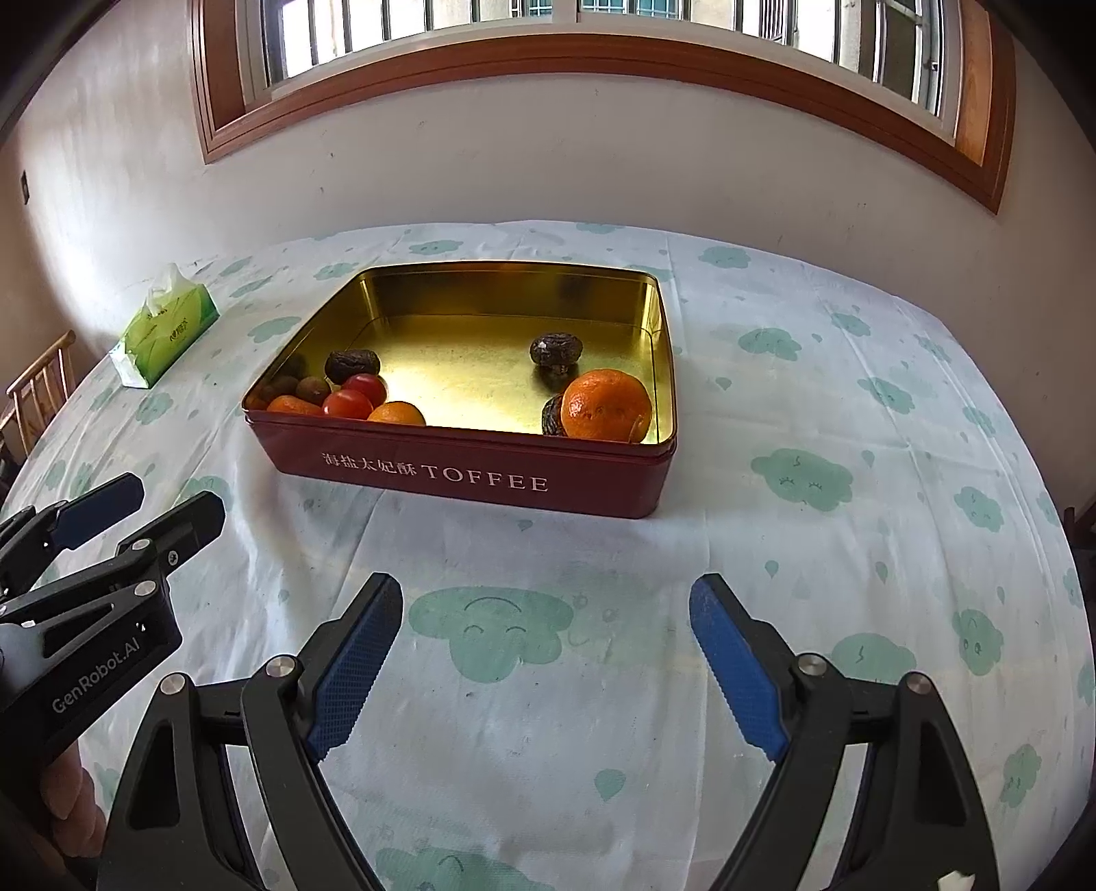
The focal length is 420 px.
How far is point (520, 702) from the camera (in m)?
0.150
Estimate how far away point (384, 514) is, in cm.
20.9
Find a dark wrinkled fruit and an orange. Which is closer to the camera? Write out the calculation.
Dark wrinkled fruit: pixel (344, 363), depth ≈ 24.8 cm
Orange: pixel (607, 404), depth ≈ 18.2 cm
Depths: 18.2 < 24.8
Closer to the camera: orange
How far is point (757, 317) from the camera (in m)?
0.337
